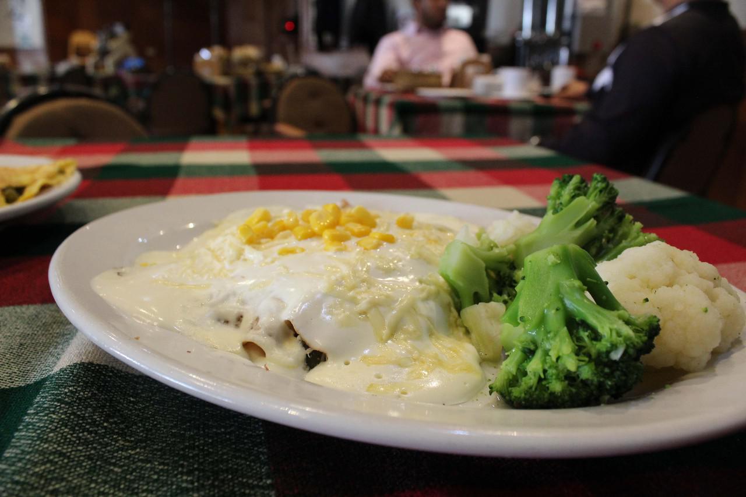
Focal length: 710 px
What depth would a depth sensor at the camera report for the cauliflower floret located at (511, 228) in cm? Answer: 30.9
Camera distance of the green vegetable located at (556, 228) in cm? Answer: 29.7
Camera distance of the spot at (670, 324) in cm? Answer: 24.8
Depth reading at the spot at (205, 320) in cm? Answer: 27.2
